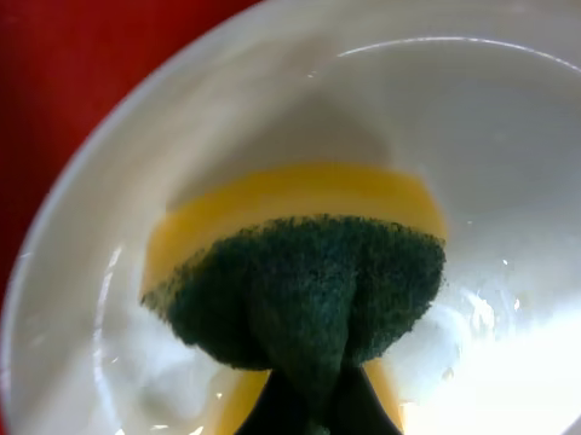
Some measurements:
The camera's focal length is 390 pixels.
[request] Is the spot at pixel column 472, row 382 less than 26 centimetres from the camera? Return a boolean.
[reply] True
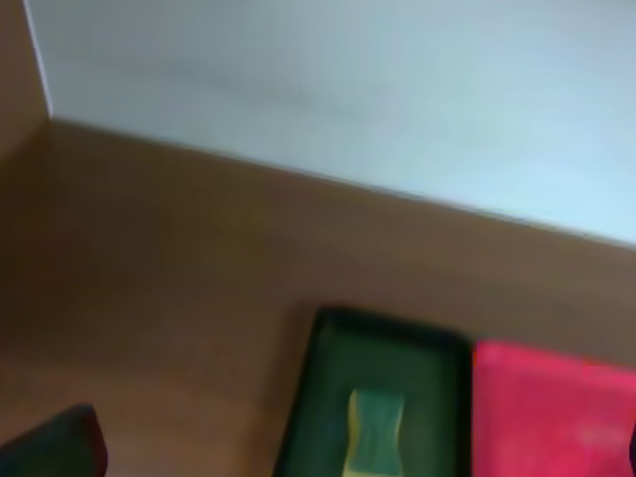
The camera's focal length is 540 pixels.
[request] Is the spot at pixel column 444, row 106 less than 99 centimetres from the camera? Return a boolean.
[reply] True
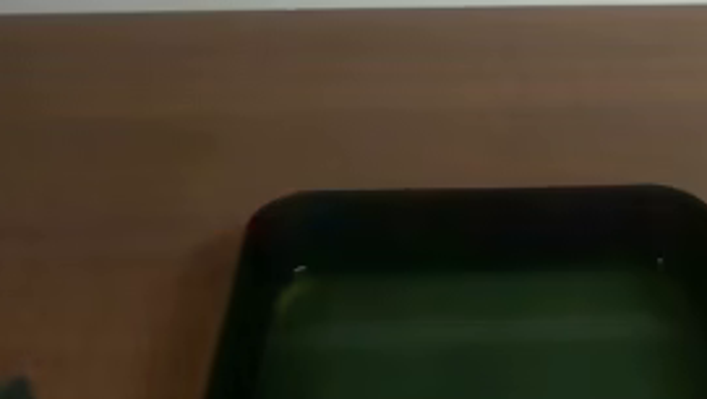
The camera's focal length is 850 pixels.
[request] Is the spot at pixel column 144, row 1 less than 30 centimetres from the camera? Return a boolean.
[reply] False
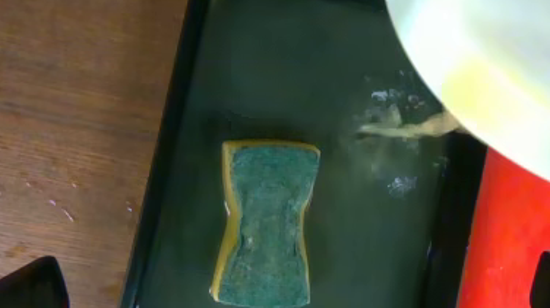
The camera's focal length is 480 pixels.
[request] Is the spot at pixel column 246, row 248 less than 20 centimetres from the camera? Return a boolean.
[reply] False
